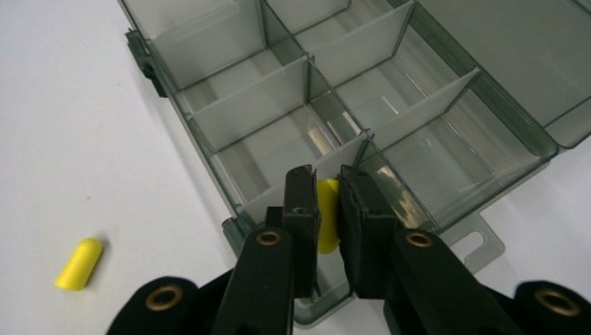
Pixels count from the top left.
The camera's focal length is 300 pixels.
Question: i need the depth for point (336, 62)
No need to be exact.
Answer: Roughly 16cm.

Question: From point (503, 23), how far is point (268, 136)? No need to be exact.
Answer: Roughly 17cm.

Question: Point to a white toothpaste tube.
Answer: I don't see any white toothpaste tube in this image.

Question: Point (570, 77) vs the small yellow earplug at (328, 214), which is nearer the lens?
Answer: The small yellow earplug at (328, 214).

